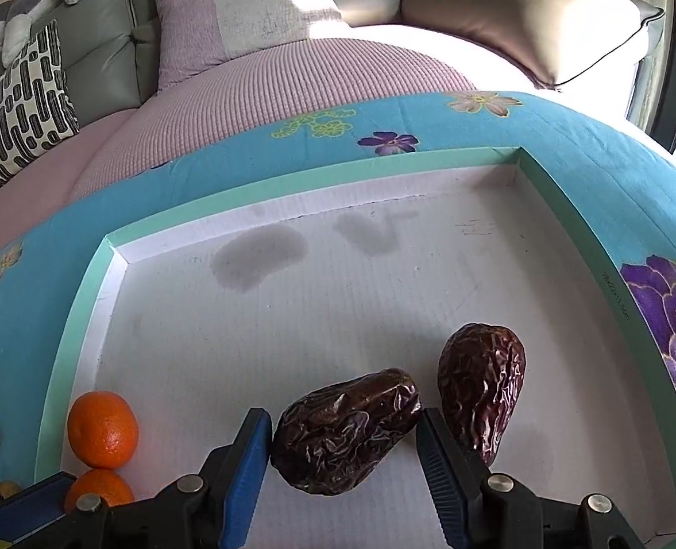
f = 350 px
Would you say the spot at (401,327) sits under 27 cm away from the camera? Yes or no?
Yes
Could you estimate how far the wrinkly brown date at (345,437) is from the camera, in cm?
9.9 cm
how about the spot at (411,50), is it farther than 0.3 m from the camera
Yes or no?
Yes
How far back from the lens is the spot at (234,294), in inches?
7.6 in
